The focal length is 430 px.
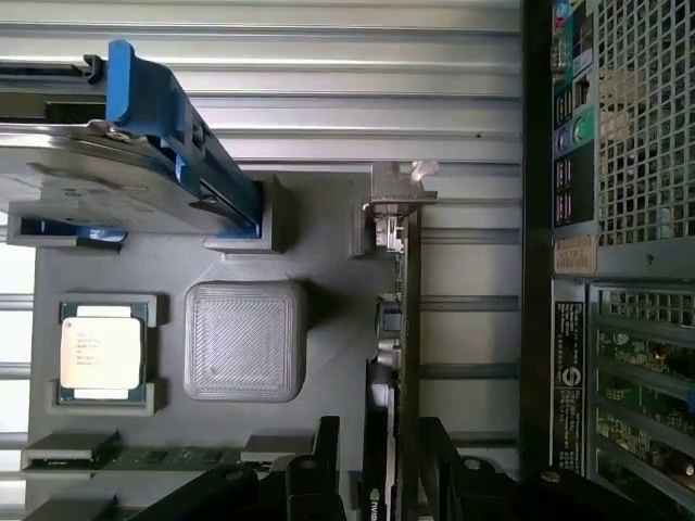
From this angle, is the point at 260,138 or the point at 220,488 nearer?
the point at 220,488

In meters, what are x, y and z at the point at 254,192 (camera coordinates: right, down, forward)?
(-0.042, -0.033, 0.194)

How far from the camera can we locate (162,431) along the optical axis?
23.4cm

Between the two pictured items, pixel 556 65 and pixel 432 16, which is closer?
pixel 556 65

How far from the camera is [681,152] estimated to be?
5.77 inches

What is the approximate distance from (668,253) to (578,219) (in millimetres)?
60

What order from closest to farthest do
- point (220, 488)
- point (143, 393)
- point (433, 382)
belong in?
point (220, 488), point (143, 393), point (433, 382)

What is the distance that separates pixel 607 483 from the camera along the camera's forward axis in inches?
8.48

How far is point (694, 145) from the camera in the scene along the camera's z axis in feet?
0.462

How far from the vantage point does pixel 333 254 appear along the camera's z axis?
0.242 m

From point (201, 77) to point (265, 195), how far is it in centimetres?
10.3

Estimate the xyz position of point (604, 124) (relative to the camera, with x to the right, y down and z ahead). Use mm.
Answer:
(115, -63, 188)

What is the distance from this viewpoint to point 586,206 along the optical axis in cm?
20.1

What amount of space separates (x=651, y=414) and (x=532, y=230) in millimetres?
117

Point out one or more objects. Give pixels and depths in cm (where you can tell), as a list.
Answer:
- graphics card (411, 325)
- hard drive (98, 180): 12.4 cm

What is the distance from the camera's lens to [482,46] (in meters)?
0.253

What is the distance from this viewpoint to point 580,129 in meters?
0.207

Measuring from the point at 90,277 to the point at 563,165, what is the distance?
0.263m
